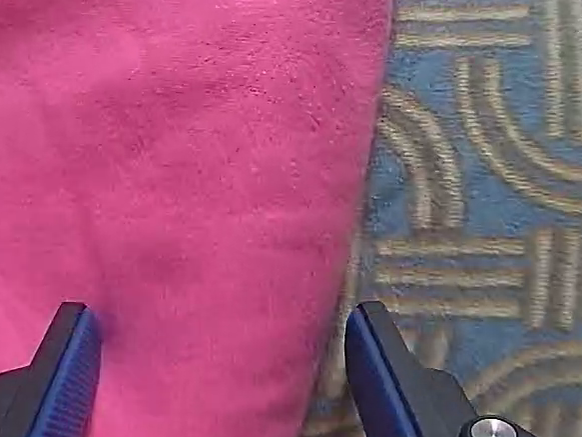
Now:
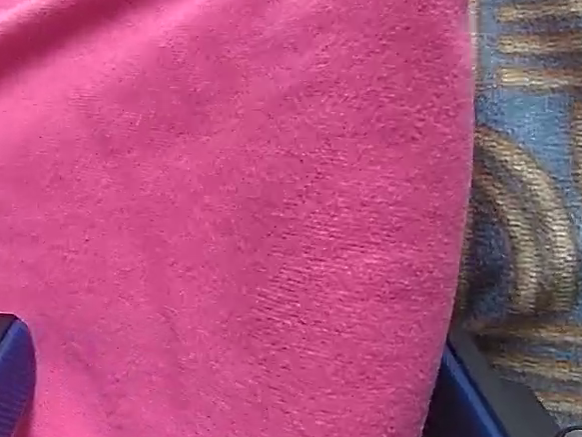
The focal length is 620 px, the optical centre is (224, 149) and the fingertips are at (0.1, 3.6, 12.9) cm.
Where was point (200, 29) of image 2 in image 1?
[143, 26]
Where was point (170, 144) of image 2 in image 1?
[107, 118]
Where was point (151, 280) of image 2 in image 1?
[82, 229]
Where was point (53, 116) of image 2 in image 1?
[8, 90]
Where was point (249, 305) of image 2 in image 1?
[171, 247]
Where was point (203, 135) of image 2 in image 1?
[137, 112]
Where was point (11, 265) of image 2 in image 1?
out of view
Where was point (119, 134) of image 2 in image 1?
[63, 108]
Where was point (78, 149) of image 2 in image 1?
[27, 119]
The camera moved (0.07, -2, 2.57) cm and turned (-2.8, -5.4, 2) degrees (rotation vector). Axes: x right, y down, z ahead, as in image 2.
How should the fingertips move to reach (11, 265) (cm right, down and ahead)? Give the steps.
Same point in image 1: out of view, so can't triangulate
Depth ~ 12.9 cm
Right of the camera ~ -4.7 cm
Down from the camera ~ 2.5 cm
From the fingertips = (right, down, depth) - fingertips = (-4.7, 2.5, 12.9) - (0.1, 3.6, 12.9) = (-4.8, -1.1, 0.0) cm
If I closed now, would that point be between the fingertips? maybe
